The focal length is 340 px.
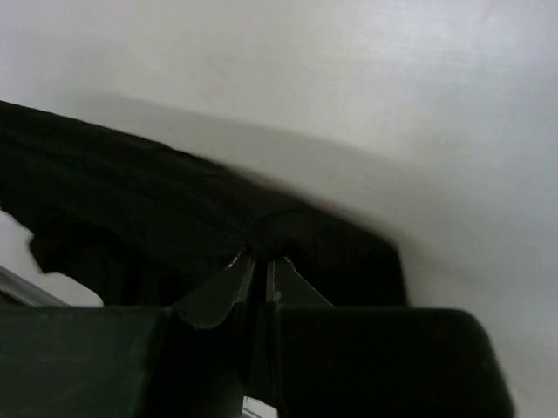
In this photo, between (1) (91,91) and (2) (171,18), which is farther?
(1) (91,91)

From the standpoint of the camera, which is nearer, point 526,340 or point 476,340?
point 476,340

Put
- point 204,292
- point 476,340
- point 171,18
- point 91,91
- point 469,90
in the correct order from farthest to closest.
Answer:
point 91,91, point 171,18, point 469,90, point 204,292, point 476,340

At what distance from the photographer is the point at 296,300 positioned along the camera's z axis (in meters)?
0.086

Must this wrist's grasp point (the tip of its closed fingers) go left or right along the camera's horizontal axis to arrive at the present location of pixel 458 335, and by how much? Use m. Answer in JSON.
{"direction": "right", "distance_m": 0.024}

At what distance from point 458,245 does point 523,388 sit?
0.129m

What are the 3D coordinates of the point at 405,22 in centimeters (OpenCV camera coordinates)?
(9.2, -13.9, 24.5)

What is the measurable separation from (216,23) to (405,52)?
0.170 m

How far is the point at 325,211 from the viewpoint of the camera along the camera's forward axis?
30.7cm

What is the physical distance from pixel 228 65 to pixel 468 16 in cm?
19.4

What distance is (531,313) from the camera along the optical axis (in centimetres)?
25.6

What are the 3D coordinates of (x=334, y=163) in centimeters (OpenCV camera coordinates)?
(4.7, -4.4, 29.3)

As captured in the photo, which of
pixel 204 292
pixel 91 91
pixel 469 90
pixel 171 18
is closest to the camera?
pixel 204 292

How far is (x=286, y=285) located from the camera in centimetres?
9.7

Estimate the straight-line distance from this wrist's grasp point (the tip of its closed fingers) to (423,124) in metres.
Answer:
0.179

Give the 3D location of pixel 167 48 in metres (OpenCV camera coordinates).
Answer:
(-0.110, -0.165, 0.335)

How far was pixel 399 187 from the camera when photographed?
0.903 feet

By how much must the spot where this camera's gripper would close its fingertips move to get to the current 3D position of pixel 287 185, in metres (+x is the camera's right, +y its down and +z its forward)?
(0.014, -0.044, 0.168)

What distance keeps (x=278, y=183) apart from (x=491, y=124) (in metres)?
0.175

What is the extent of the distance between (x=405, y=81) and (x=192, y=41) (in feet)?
0.660

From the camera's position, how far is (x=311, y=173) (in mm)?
304

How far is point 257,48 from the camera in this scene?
29.7cm

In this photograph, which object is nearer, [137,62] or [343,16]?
[343,16]

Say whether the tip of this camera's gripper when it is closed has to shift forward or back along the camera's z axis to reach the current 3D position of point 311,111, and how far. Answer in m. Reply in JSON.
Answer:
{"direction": "forward", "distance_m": 0.141}

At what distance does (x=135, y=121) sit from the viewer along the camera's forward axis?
37.6 cm

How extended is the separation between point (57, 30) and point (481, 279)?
51.2 cm

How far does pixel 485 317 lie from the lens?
270 millimetres
